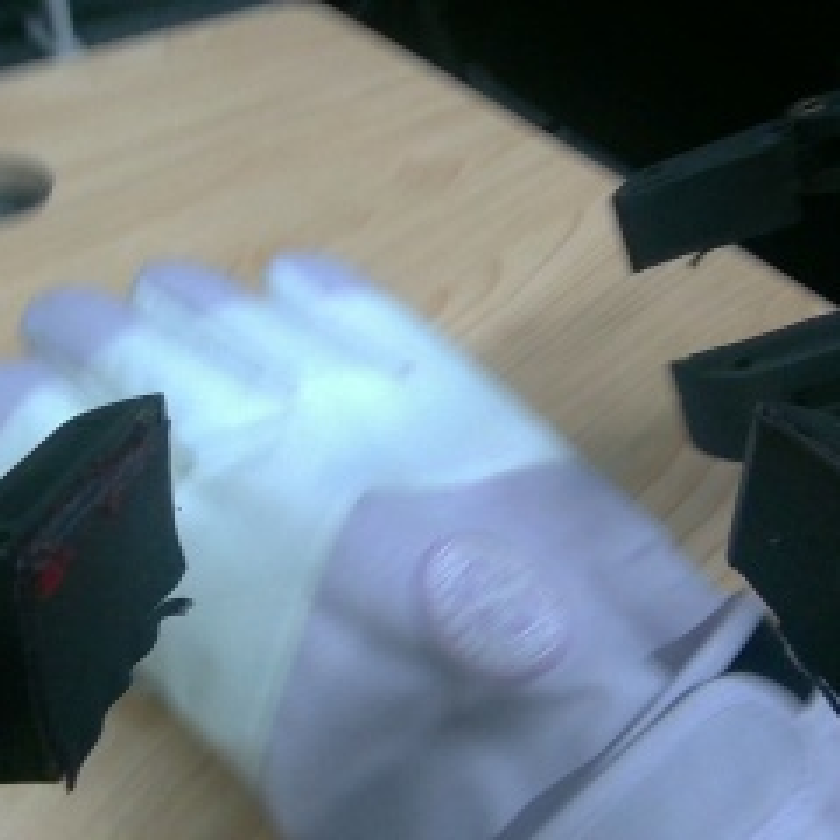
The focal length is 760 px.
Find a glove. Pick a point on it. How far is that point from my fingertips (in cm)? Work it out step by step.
Where the fingertips would meet: pixel (450, 471), depth ≈ 11.4 cm
Glove: pixel (453, 642), depth ≈ 13.7 cm
Ahead = object depth - fingertip depth = 13.7 - 11.4 = 2.3 cm
Right of the fingertips ≈ 0.3 cm
Down from the fingertips ≈ 3.2 cm
Straight-line distance = √(ahead² + right² + down²) = √(2.3² + 0.3² + 3.2²) = 4.0 cm
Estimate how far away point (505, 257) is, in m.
0.338
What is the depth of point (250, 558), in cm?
14.7
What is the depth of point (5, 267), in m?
0.295
